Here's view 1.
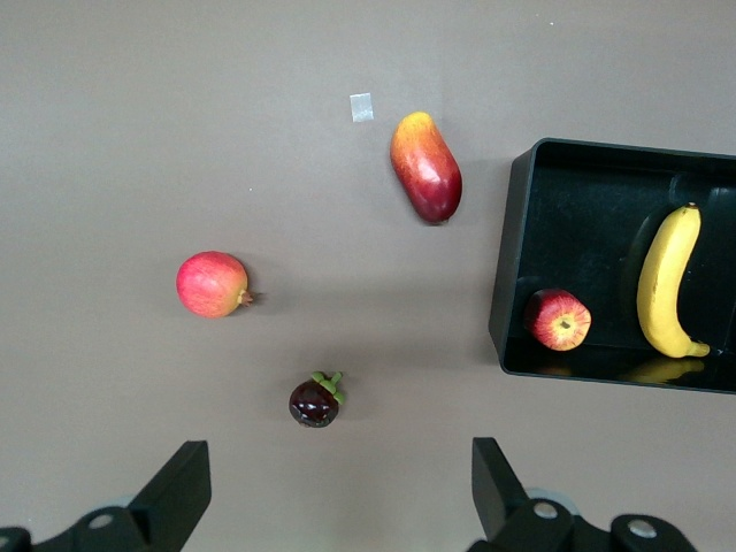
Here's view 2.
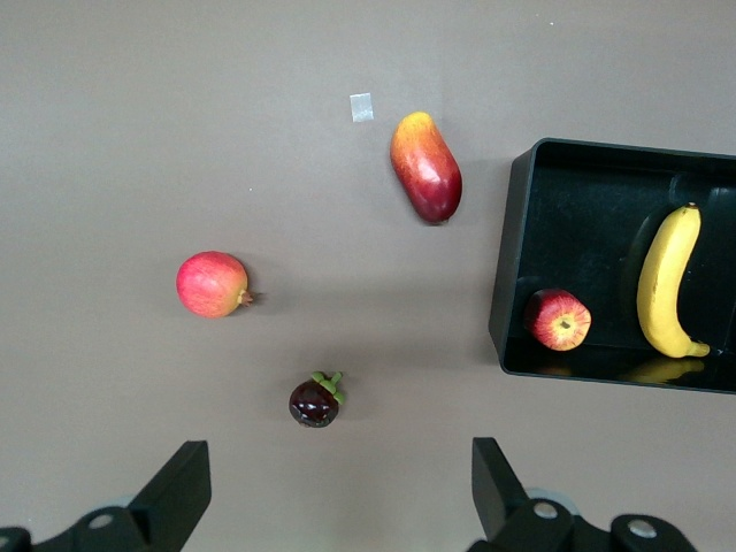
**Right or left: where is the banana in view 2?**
right

